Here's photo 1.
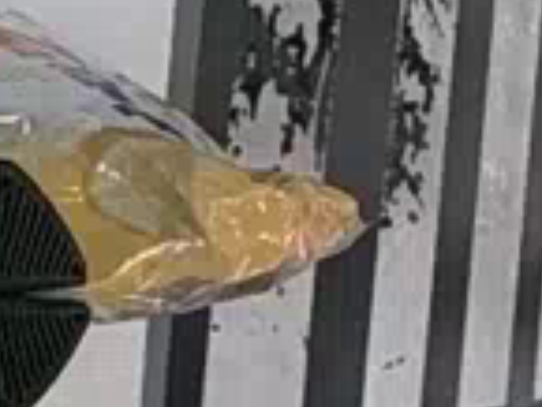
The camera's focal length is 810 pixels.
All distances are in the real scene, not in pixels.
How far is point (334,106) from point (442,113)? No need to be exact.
70 centimeters
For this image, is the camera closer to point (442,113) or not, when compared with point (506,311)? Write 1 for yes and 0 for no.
1
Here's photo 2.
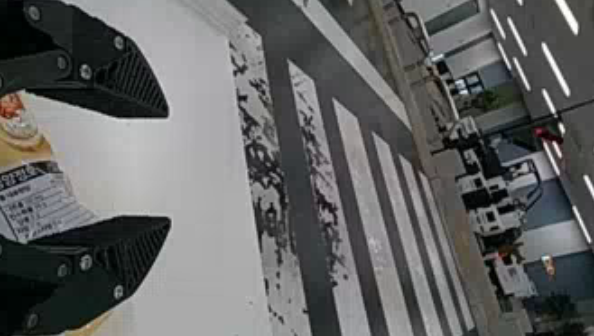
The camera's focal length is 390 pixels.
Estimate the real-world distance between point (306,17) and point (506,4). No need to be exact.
827 centimeters
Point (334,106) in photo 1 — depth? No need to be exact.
216 centimeters
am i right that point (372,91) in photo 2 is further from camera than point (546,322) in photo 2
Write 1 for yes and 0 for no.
0
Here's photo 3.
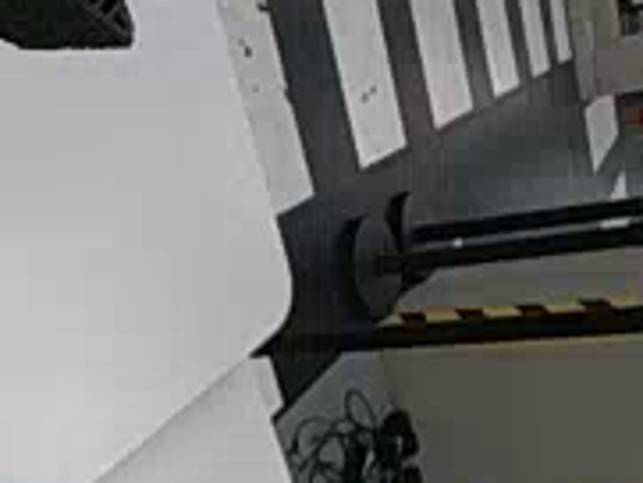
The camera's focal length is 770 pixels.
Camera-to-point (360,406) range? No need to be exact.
227 centimeters
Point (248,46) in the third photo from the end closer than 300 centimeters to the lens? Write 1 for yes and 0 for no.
1
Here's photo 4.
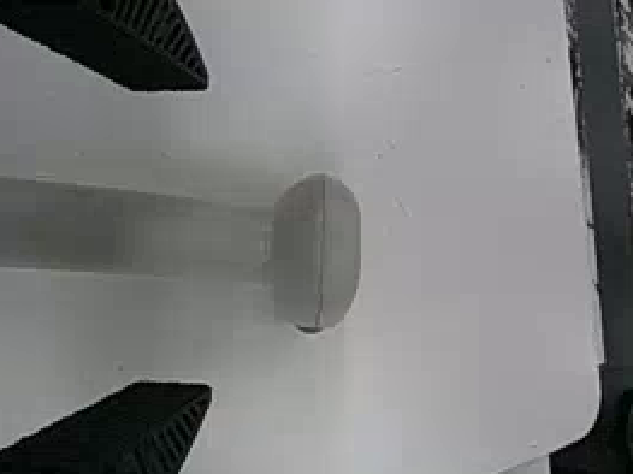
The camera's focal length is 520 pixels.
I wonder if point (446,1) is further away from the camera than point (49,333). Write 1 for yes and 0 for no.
1
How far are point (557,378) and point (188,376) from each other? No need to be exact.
29 centimeters
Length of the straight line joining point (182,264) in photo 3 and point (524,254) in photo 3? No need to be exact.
176 centimeters
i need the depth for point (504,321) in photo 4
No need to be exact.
36 centimeters
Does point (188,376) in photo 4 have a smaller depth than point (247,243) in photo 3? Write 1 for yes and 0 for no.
1
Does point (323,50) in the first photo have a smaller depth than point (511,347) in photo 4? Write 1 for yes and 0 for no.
0
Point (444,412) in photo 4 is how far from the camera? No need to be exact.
32 centimeters
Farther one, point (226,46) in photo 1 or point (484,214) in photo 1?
point (484,214) in photo 1
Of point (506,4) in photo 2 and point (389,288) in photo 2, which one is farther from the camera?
point (506,4) in photo 2
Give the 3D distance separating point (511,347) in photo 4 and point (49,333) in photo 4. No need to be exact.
28 centimeters
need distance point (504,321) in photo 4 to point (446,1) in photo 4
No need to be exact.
24 centimeters
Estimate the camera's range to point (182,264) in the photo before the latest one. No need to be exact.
49 centimeters
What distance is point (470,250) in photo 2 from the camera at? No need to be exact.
655 centimeters
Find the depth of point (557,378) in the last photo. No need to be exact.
39 centimeters
